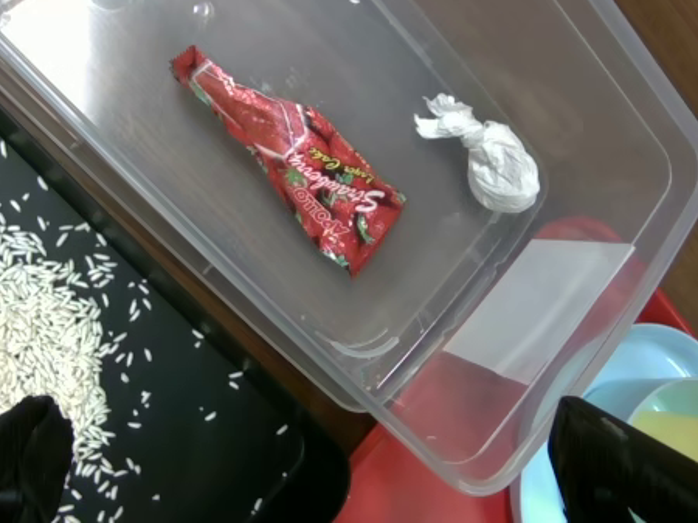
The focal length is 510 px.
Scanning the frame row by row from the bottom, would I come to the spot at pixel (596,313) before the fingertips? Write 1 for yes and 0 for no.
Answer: 0
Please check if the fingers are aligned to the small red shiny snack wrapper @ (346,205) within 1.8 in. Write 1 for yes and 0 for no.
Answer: 1
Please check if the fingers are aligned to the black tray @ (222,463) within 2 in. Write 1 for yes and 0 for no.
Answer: 0
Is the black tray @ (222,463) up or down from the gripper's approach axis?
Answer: down
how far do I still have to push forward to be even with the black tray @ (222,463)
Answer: 10.5 cm
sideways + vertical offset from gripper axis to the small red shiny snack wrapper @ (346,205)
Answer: right 1.9 cm / down 2.4 cm
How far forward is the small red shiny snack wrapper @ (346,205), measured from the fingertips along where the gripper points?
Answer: 17.2 cm
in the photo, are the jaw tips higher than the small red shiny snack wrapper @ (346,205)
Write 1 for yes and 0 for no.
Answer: 0
